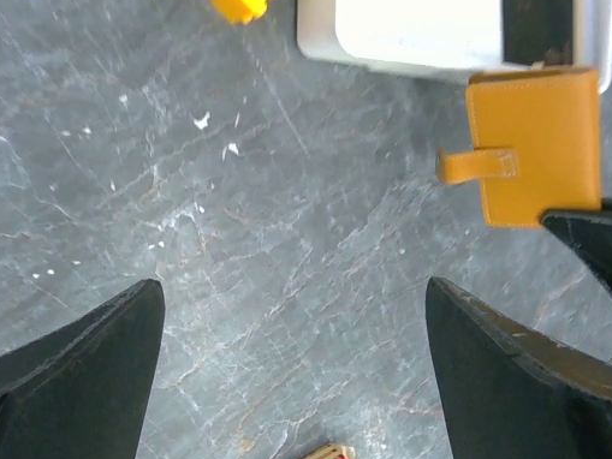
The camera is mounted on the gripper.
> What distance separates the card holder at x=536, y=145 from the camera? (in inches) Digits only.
12.4
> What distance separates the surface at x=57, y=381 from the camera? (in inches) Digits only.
3.2
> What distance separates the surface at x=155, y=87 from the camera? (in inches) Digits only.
11.4
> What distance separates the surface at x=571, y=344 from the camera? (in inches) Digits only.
21.5
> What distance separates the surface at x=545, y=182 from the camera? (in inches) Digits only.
12.8
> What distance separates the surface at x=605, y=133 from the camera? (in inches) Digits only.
20.9
